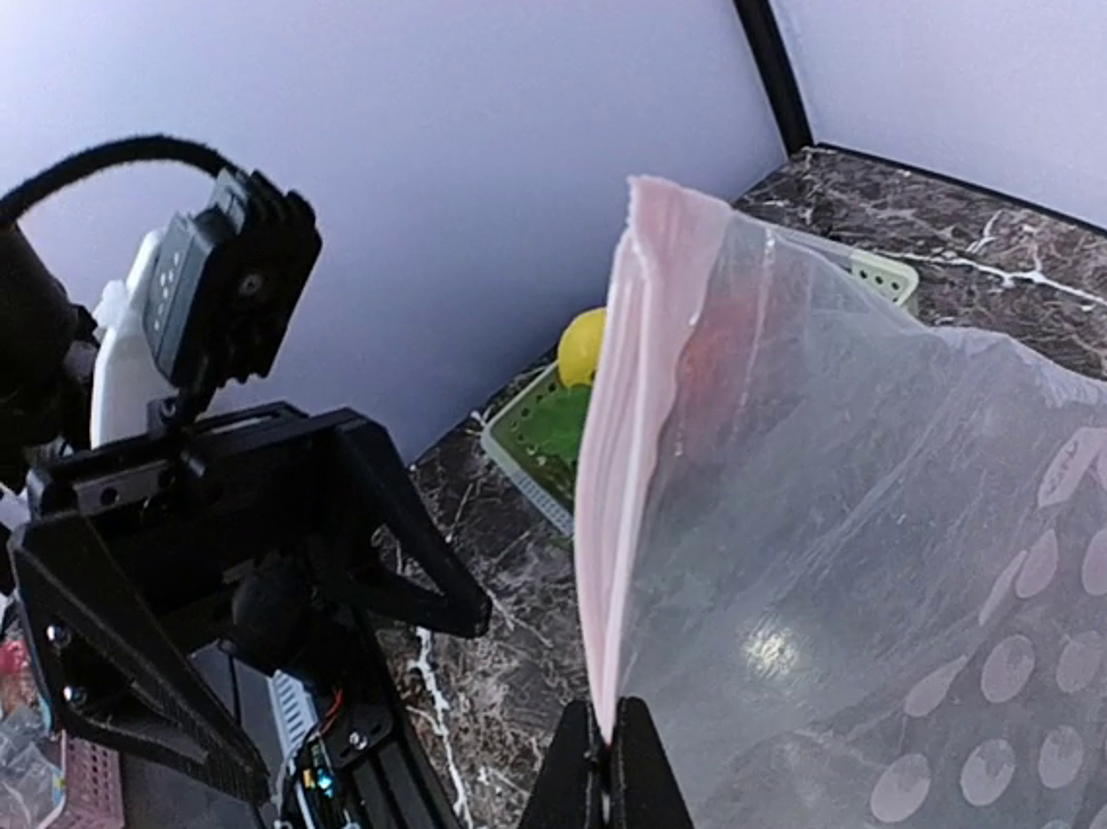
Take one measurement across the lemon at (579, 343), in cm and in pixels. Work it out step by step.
Physical size: about 5.7 cm
Edges: (571, 388), (586, 311)
Size in pixels = sqrt((586 - 571)^2 + (388 - 311)^2) = 78 px
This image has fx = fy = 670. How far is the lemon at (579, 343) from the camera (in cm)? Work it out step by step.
Depth = focal length * physical size / size in pixels = 670 * 5.7 / 78 = 49.0 cm
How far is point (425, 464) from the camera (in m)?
0.653
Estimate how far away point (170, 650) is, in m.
0.115
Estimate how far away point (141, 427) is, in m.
0.177
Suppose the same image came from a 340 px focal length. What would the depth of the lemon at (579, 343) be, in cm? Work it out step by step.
Depth = focal length * physical size / size in pixels = 340 * 5.7 / 78 = 24.8 cm
